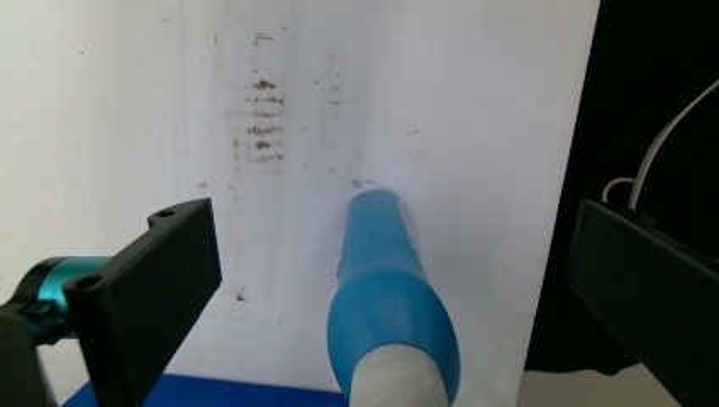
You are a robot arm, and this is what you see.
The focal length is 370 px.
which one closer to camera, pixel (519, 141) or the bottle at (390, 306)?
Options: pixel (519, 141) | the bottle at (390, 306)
the bottle at (390, 306)
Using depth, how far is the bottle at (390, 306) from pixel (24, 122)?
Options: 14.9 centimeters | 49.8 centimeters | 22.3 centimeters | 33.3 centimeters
33.3 centimeters
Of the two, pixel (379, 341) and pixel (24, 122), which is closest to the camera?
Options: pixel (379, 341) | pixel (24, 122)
pixel (379, 341)
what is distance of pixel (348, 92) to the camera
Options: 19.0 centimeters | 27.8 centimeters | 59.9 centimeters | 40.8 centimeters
27.8 centimeters
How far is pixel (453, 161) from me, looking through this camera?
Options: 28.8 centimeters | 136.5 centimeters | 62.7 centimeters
28.8 centimeters
